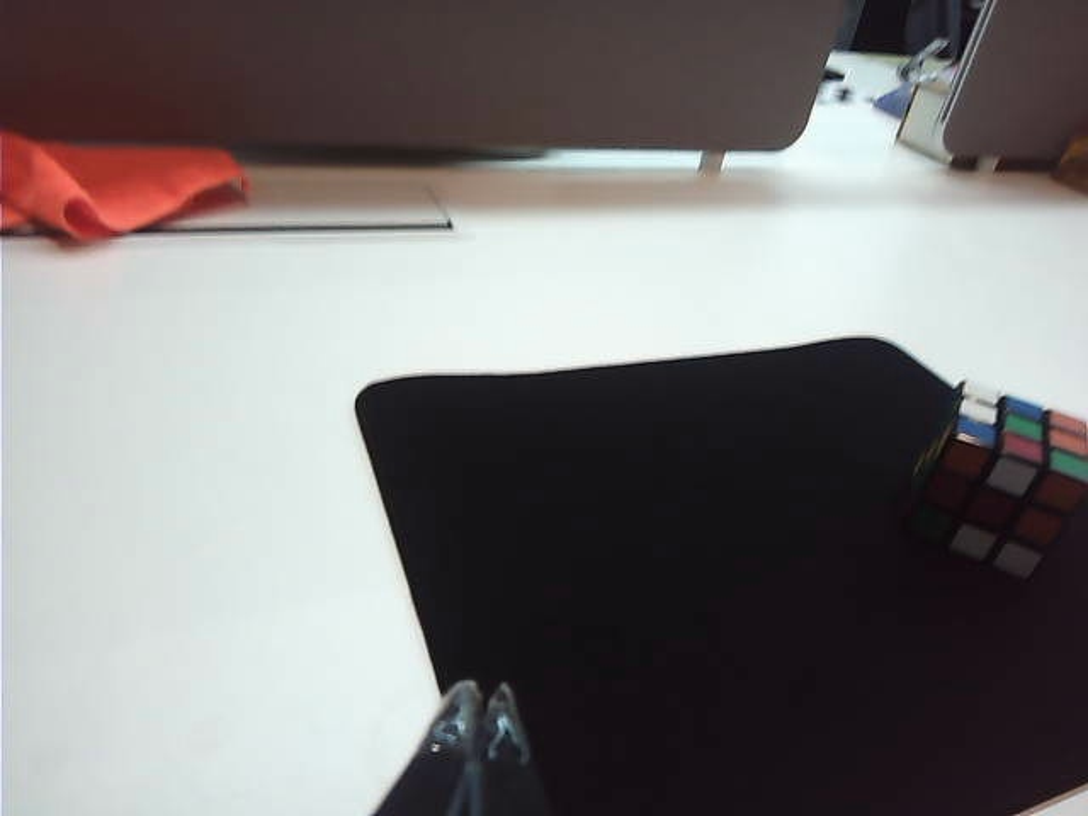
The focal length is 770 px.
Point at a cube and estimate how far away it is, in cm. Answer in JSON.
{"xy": [1003, 476], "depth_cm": 33.2}
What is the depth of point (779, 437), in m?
0.42
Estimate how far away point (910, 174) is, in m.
0.92
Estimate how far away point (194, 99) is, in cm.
59.8
